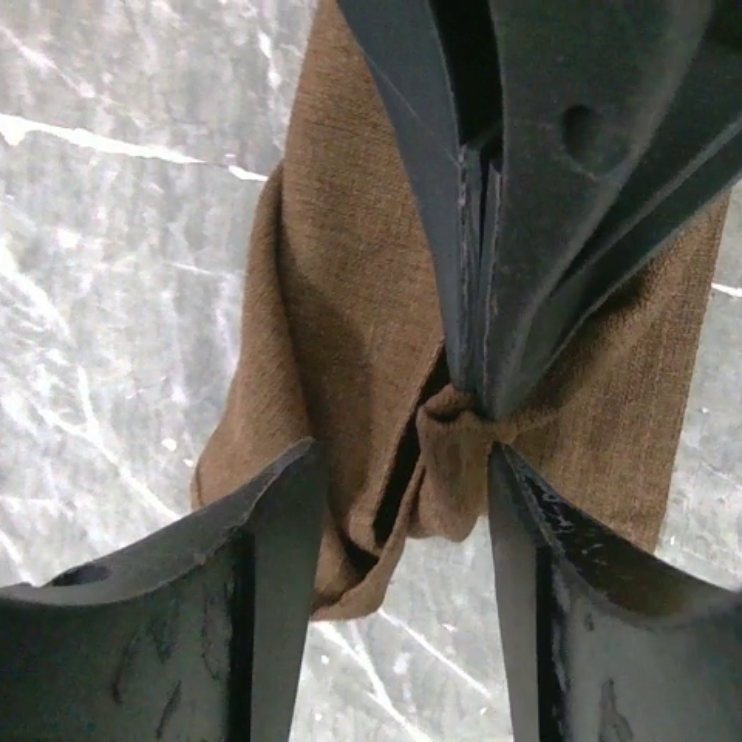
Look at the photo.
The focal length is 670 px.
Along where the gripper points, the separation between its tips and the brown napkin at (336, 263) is 6.8 centimetres.
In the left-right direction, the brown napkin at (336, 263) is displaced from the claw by 2.3 centimetres to the left.
